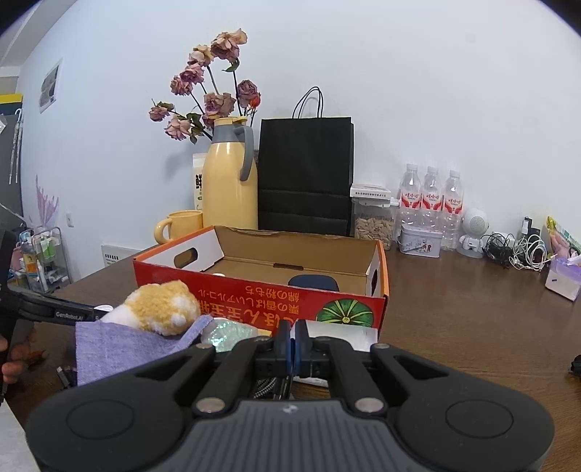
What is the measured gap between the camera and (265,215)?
734 mm

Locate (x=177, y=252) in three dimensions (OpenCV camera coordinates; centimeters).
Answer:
(-18.8, -1.5, 41.8)

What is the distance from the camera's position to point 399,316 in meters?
0.35

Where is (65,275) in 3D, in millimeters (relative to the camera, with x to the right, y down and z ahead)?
(-1590, 90, 1408)

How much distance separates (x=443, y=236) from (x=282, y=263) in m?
0.46

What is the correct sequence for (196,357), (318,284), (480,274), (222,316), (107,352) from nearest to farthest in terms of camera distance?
(196,357)
(107,352)
(222,316)
(318,284)
(480,274)

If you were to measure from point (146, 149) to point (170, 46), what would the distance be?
17.90 inches

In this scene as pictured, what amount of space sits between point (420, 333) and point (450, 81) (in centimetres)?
71.5

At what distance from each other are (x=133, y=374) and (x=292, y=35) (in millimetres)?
942

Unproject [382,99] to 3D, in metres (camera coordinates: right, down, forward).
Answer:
(0.257, -0.460, 0.634)

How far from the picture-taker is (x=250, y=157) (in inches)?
21.71

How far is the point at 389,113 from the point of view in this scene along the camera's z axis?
0.64m

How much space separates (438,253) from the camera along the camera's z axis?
0.60 metres

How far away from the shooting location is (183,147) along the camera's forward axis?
2.854 feet

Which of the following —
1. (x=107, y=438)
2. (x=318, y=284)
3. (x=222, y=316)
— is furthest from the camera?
(x=318, y=284)

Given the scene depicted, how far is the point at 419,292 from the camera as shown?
0.42 metres

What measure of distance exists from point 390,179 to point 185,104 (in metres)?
0.76

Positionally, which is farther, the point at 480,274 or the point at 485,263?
the point at 485,263

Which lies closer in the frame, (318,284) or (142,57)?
(318,284)

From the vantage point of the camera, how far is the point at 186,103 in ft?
2.65

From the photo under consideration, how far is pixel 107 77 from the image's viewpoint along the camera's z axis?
33.99 inches

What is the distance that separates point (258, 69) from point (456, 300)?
842 mm
